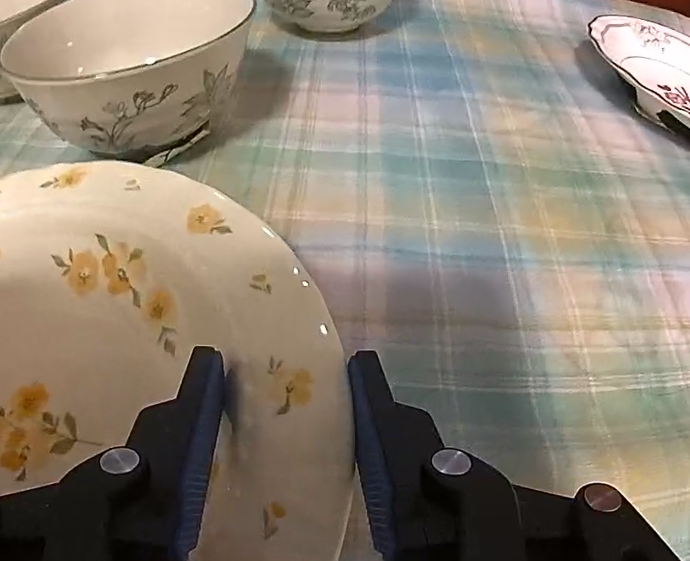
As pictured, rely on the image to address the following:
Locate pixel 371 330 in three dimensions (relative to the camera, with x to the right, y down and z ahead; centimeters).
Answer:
(1.0, 1.8, 18.2)

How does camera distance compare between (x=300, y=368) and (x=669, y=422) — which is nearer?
(x=300, y=368)

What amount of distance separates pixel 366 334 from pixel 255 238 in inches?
2.31

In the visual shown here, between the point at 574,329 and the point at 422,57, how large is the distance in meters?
0.217

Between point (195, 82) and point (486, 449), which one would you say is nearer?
point (486, 449)

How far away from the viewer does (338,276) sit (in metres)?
0.197

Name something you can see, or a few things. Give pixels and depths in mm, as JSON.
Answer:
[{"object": "plaid tablecloth", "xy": [577, 291], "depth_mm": 197}, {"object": "top plate", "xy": [90, 332], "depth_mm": 153}]

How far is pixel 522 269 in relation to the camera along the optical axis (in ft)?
0.668

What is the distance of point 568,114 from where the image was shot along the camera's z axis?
0.938 ft

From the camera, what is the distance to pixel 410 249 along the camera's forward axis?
0.208 metres

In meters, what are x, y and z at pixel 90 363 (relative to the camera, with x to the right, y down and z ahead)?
(-0.081, 0.028, 0.149)

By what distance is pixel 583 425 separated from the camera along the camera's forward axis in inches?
6.28

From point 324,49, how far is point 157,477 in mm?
311

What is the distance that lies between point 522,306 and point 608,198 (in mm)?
95

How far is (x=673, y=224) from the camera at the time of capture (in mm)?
226

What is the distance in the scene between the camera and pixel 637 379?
0.171 m

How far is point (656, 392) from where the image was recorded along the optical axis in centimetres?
16.7

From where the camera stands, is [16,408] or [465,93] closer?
[16,408]
